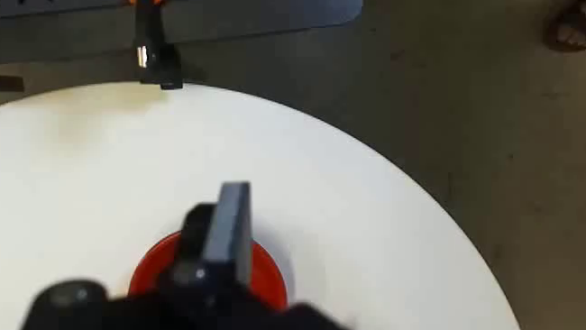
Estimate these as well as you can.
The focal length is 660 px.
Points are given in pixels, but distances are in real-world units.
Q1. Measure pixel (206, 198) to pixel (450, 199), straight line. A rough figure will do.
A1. The segment joining pixel (206, 198) and pixel (450, 199) has a length of 89 centimeters.

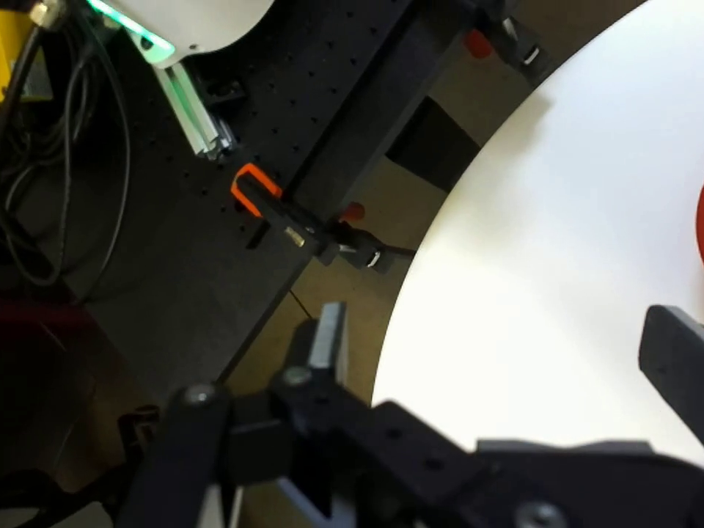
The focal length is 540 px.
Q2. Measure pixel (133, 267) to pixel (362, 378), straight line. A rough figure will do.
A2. The segment joining pixel (133, 267) and pixel (362, 378) has a length of 96 centimeters.

